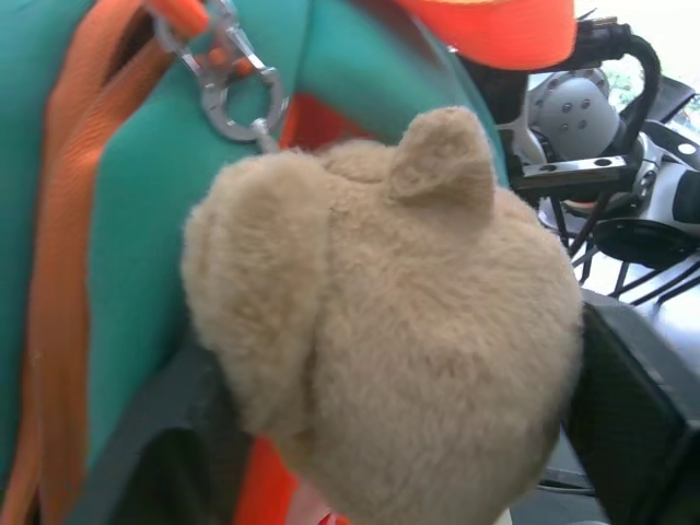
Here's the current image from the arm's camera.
### Straight-line distance, the plush toy at (383,360) to the spot at (293,196)? Don't guess: give "None" if it isn't shown.
My estimate is 3.0 cm.

